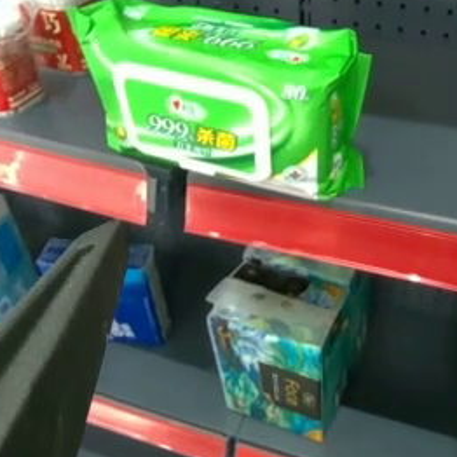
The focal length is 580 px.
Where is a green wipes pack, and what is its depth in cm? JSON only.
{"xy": [232, 88], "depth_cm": 35.9}
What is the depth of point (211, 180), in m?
0.429
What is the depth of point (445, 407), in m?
0.744
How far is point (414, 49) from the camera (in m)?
0.601
